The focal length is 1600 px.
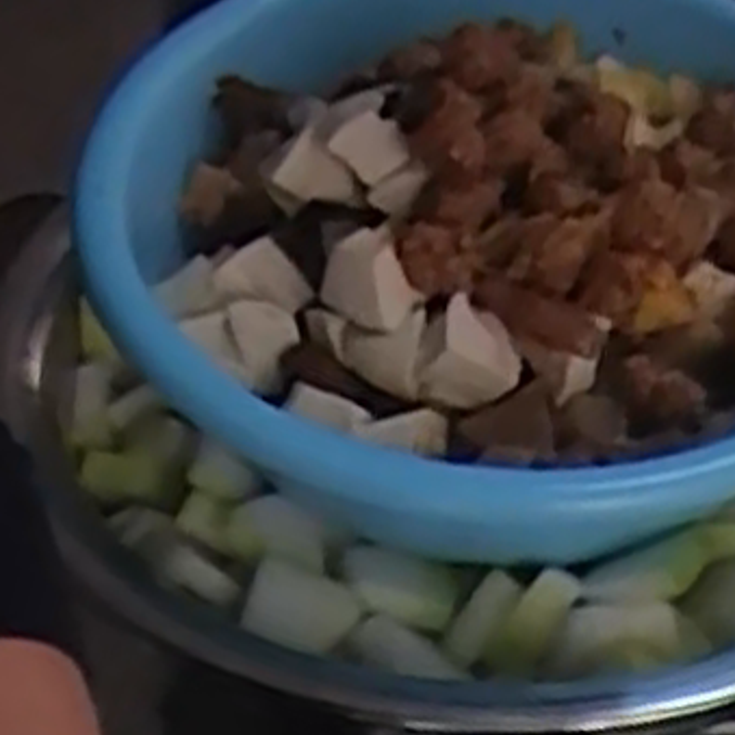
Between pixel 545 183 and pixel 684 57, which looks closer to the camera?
pixel 545 183

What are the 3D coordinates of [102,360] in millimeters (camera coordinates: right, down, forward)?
(-114, -2, 708)

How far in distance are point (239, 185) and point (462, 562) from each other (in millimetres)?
189

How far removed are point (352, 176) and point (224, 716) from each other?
0.20m

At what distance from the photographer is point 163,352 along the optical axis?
57.6 cm

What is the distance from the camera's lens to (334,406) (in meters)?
0.57

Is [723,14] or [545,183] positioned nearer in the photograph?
[545,183]

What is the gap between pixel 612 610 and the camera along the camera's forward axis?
1.909ft

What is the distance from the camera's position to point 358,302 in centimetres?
58.6

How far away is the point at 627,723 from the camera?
0.53 m

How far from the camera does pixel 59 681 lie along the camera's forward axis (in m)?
0.36

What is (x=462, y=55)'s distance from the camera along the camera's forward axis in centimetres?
61.8

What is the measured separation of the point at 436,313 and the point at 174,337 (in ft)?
0.31

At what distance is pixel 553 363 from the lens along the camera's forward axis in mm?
579

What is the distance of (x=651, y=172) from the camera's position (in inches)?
24.27

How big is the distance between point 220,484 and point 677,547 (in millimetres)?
182

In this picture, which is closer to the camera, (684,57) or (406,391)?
(406,391)

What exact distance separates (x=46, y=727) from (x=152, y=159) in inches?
15.74

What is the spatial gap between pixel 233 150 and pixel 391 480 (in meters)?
0.20

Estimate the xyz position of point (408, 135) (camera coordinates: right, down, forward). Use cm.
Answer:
(1.6, -8.5, 59.6)

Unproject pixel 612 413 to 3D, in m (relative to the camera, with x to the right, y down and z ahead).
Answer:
(0.091, 0.017, 0.592)
